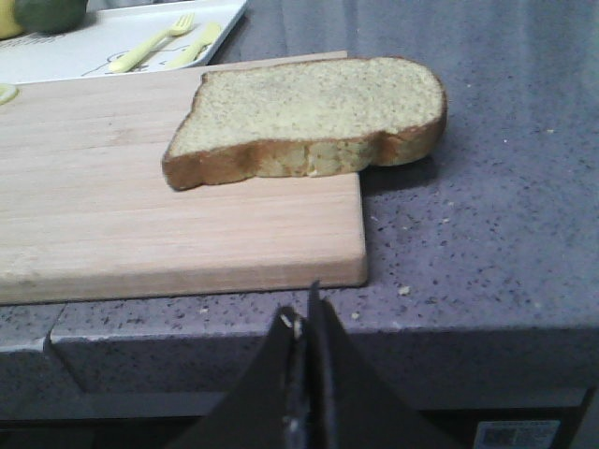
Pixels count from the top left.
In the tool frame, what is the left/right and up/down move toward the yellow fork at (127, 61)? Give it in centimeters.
16.3 centimeters left, then 5.2 centimeters up
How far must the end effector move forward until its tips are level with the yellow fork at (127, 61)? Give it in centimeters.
35.5 centimeters
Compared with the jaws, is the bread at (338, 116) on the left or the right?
Right
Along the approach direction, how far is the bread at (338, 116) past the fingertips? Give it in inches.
5.4 inches
